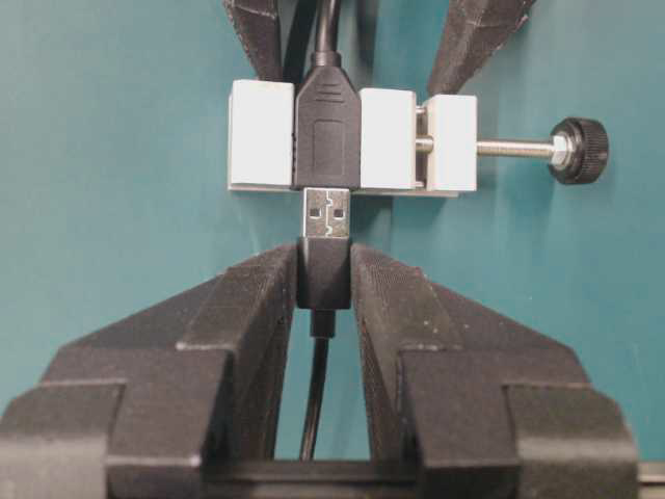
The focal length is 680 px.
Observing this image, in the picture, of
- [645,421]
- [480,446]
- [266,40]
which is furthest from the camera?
[645,421]

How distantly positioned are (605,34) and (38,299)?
0.158 metres

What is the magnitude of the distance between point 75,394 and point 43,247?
0.312 feet

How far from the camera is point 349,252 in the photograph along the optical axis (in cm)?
16.2

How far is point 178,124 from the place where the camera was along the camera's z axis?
0.531 feet

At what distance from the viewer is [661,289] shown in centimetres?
18.2

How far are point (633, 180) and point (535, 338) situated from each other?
0.368ft

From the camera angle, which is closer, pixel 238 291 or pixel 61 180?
pixel 238 291

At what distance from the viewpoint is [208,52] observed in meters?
0.163

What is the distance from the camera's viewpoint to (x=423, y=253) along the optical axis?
0.562 ft

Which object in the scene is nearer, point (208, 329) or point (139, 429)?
point (139, 429)

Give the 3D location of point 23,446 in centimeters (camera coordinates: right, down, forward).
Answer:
(-2.9, 1.8, 6.5)

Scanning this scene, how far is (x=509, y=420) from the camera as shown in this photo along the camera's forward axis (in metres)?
0.071

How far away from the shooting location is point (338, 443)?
169 millimetres

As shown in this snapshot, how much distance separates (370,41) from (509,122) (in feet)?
0.136

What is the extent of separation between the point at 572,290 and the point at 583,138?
1.76 inches

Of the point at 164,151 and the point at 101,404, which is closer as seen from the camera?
the point at 101,404

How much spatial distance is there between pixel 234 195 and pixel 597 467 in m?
0.115

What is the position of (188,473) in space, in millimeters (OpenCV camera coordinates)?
(-13, 21, 65)

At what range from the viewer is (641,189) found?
18.1 centimetres

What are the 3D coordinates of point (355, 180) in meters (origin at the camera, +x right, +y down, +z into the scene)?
(0.007, -0.019, 0.164)

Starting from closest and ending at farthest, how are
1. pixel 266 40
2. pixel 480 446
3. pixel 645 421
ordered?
pixel 480 446, pixel 266 40, pixel 645 421

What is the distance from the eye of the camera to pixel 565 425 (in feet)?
0.230
